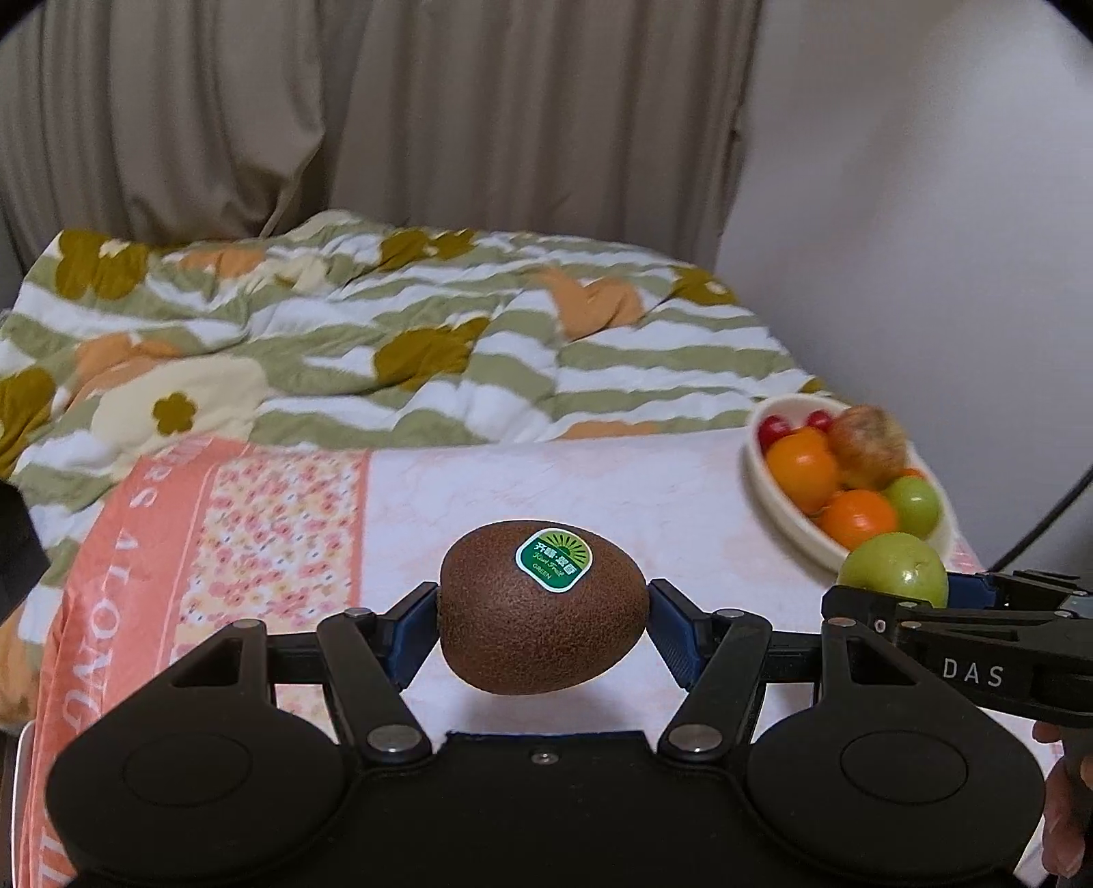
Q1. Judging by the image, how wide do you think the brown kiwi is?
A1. Approx. 5.8cm.

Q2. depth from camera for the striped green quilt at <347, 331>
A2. Approx. 73.8cm.

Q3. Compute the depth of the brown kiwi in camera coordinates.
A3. Approx. 12.4cm.

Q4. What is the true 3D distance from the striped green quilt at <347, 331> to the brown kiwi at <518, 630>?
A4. Approx. 73.5cm.

